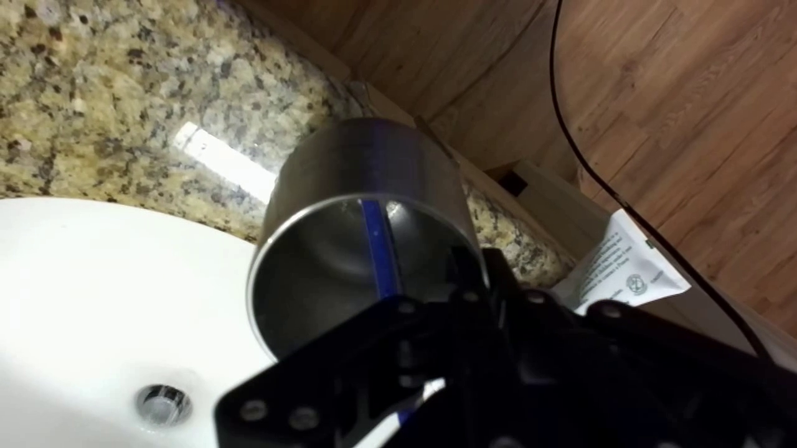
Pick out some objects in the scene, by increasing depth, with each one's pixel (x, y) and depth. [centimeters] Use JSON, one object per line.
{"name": "white tube", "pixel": [625, 267], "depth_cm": 24.3}
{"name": "white sink", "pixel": [101, 303], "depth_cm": 39.7}

